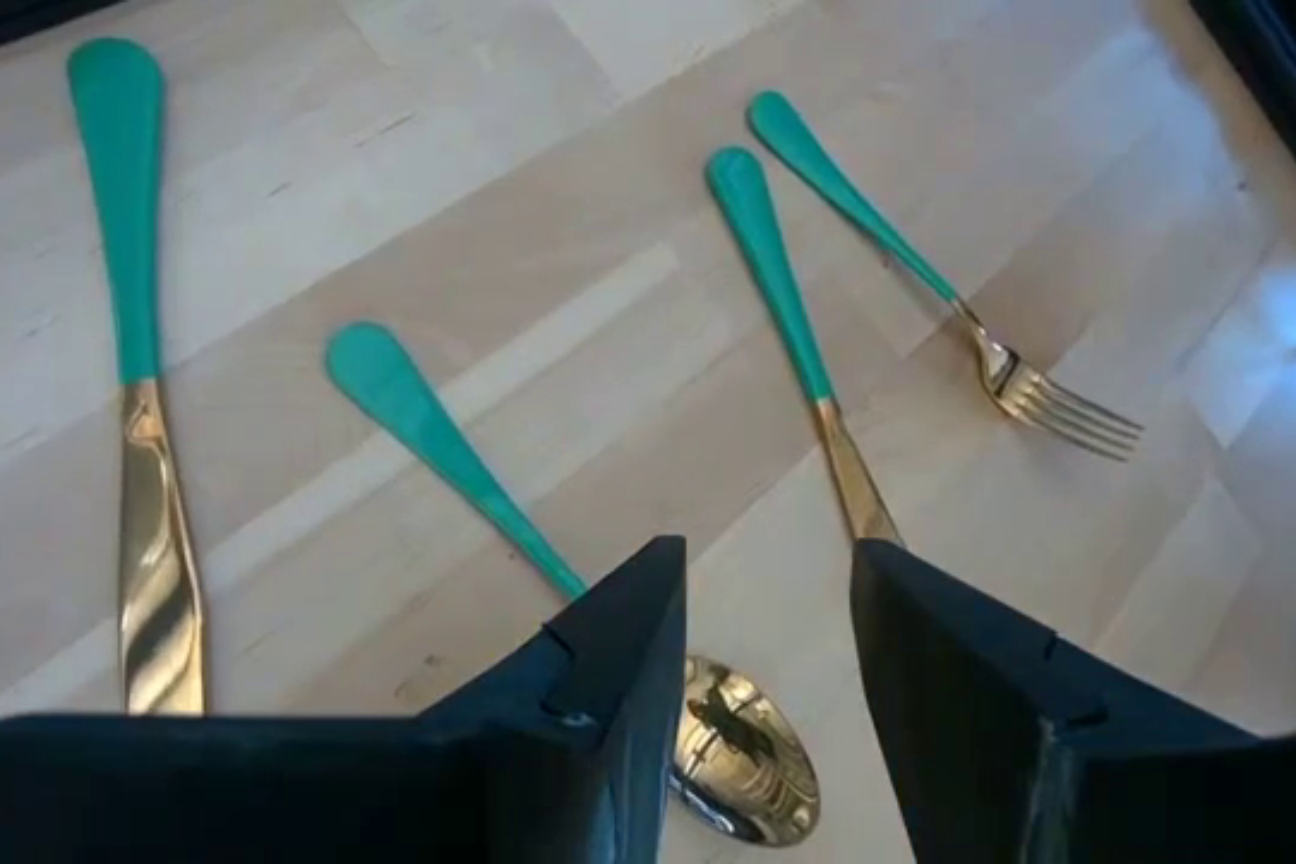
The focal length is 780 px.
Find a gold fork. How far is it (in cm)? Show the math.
Position in the image: (1021, 387)
Opposite edges: (750, 122), (1117, 459)
Size in the image = √((1117 − 750)² + (459 − 122)²) = 498 px
Physical size ≈ 21.4 cm
Distance from the camera = focal length × physical size / size in the image = 780 × 21.4 / 498 = 33.5 cm
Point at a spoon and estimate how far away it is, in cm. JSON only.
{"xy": [745, 776], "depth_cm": 23.2}
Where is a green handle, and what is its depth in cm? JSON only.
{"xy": [370, 368], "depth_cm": 23.2}
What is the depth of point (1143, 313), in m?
0.36
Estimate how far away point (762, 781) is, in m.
0.23
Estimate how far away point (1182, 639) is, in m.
0.33
